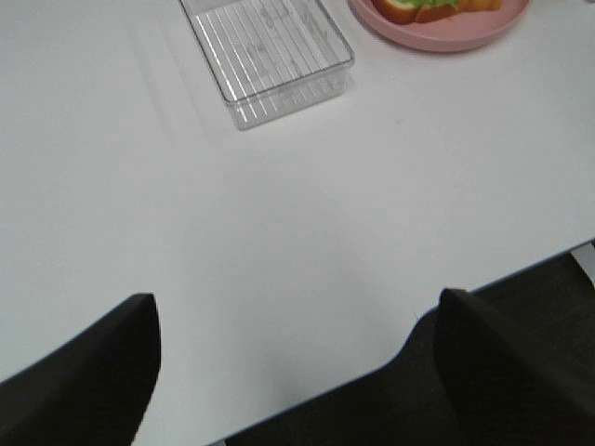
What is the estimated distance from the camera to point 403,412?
1.00 meters

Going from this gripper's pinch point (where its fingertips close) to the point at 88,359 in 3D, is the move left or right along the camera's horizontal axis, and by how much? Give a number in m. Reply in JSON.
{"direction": "left", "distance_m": 0.038}

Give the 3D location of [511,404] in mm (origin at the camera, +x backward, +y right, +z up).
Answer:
(-84, 39, -37)

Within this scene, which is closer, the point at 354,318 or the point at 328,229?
the point at 354,318

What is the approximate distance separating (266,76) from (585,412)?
1.526ft

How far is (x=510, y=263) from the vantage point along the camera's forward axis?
392mm

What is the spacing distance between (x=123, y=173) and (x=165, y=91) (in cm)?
10.4

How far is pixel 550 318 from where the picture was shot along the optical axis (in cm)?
105.2

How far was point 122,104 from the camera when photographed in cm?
48.3

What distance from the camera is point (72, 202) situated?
43.2 centimetres

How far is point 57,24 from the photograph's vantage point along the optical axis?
0.54 m

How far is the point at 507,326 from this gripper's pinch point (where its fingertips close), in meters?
0.05

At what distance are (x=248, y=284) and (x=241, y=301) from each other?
0.050 feet

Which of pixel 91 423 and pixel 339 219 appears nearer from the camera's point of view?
pixel 91 423

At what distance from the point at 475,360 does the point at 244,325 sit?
0.968 feet

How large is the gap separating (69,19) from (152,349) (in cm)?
54.6

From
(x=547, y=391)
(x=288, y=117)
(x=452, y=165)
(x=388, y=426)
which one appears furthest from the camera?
(x=388, y=426)

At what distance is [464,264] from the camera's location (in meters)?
0.39

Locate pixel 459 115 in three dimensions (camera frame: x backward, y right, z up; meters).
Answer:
(-0.464, 0.165, 0.088)

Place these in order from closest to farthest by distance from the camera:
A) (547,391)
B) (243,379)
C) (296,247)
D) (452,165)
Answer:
1. (547,391)
2. (243,379)
3. (296,247)
4. (452,165)

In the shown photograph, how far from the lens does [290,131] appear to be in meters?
0.46

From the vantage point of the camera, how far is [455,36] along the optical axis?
505mm

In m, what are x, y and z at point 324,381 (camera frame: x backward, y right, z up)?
(-0.353, 0.022, -0.137)

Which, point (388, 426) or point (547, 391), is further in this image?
point (388, 426)

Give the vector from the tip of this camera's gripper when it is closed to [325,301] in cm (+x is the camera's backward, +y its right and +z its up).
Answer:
(-26.1, 2.5, -5.0)

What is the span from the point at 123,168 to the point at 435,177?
30.0 cm

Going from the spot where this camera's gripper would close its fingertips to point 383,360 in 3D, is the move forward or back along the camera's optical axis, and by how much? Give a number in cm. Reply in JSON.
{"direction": "forward", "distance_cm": 23.8}
